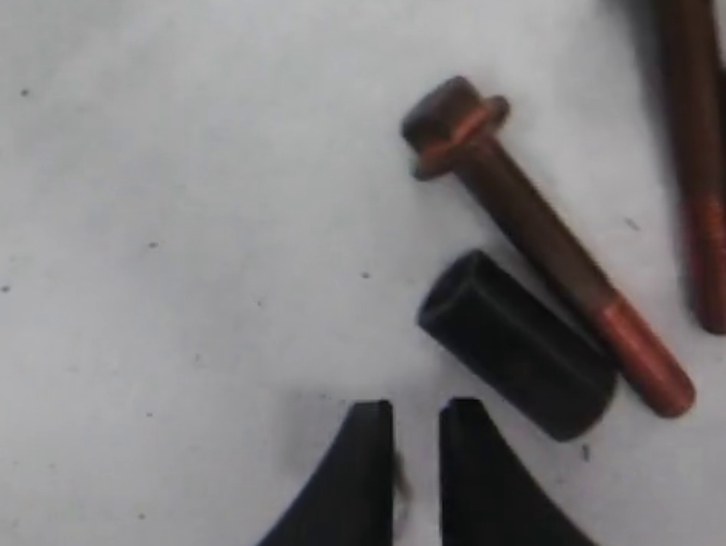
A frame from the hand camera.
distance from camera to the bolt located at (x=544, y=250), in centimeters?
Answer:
About 12.8 cm.
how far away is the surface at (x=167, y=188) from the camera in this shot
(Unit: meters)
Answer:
About 0.142 m.
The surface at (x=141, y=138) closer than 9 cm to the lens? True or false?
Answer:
False.
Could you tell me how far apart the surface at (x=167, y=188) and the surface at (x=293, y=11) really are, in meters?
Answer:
About 0.040 m.
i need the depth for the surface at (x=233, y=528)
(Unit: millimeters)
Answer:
About 169 mm.
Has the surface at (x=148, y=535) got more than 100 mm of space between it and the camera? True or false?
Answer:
True.
